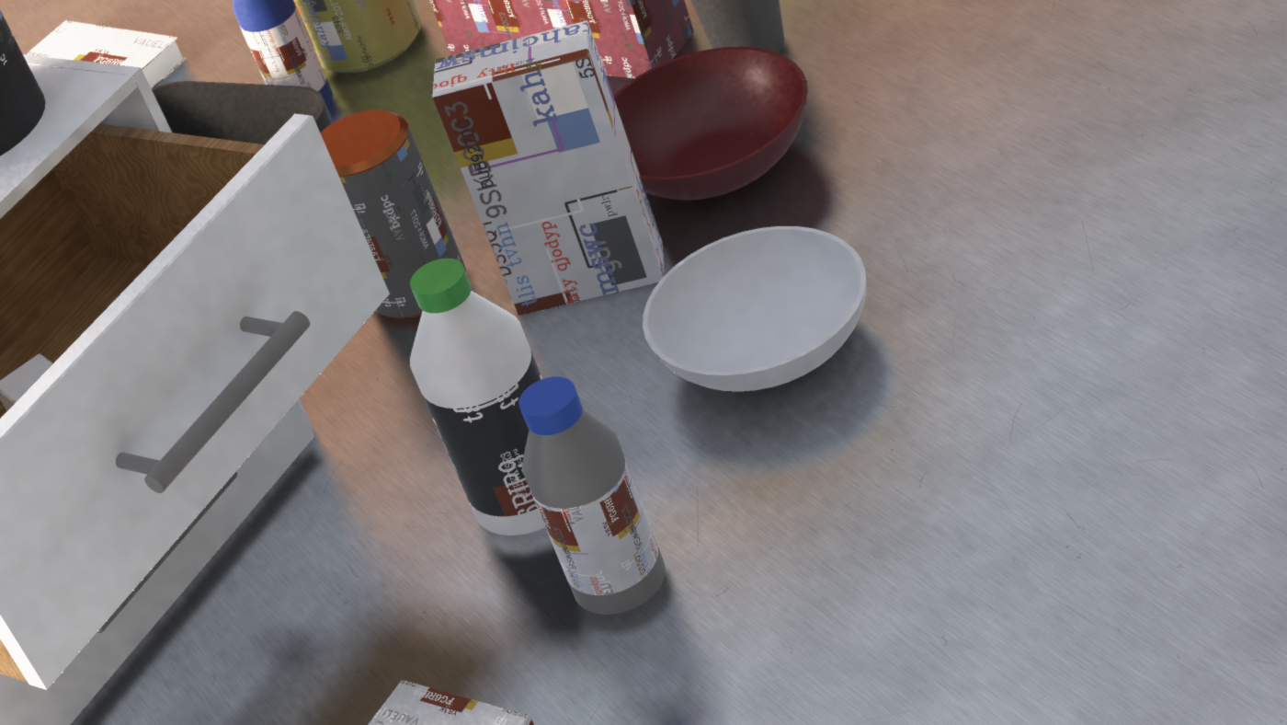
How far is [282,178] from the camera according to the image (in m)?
1.25

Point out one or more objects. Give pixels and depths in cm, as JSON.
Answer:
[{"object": "can", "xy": [391, 201], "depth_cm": 149.7}, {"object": "bottle", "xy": [588, 500], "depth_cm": 124.9}]

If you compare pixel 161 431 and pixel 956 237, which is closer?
pixel 161 431

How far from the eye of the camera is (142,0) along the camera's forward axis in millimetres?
1998

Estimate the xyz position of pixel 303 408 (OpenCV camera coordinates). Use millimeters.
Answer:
(-206, 28, 1479)

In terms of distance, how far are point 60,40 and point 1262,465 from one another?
42.66 inches

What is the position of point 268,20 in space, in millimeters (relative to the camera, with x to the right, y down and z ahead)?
(-266, -242, 1730)

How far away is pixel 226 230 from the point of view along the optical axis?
1.22 metres

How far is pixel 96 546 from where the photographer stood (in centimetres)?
117.2

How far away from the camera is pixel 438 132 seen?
5.631 feet

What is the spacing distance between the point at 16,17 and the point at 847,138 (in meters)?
0.81

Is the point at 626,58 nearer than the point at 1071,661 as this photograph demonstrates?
No

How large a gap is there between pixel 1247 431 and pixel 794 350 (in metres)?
0.27

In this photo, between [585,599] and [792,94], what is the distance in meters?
0.43

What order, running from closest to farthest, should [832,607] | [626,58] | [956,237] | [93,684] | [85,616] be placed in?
[85,616]
[832,607]
[93,684]
[956,237]
[626,58]

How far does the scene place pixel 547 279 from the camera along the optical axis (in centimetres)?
150.7

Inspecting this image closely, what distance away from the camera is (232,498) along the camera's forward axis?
1.42 meters

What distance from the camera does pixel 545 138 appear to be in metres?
1.44
